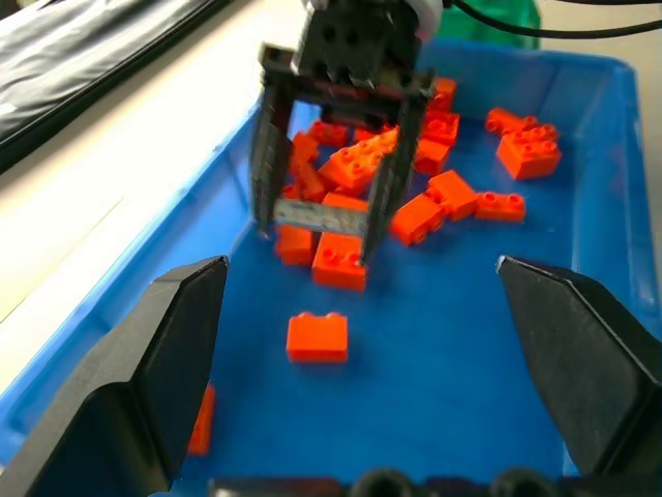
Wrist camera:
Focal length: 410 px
The camera is separated from the surface at 603,408 by 64 mm.
Of the pair the surface at 81,270 and the surface at 379,400, the one farther out is the surface at 81,270.
By my estimate, the surface at 132,271 is 189 mm from the camera.
